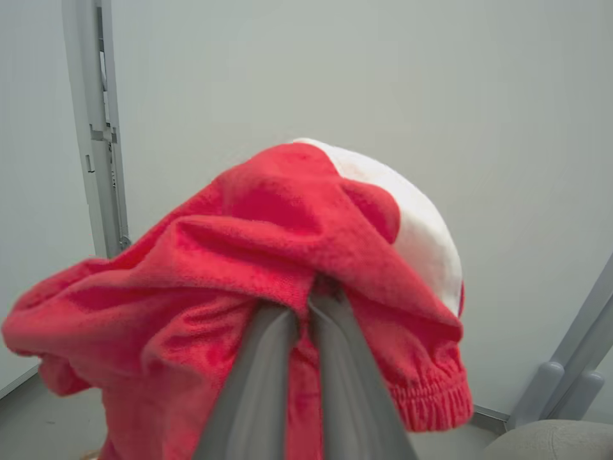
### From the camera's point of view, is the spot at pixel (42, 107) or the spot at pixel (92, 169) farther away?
The spot at pixel (92, 169).

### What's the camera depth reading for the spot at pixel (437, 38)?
46.4 cm.

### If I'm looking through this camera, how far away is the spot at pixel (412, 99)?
50.6 cm.

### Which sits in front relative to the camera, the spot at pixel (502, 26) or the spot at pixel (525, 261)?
The spot at pixel (502, 26).

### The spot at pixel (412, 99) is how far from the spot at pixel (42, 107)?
61.2 cm.

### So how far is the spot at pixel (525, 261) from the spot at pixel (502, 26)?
37.3 cm.

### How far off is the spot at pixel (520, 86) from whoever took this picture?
46.1 cm.

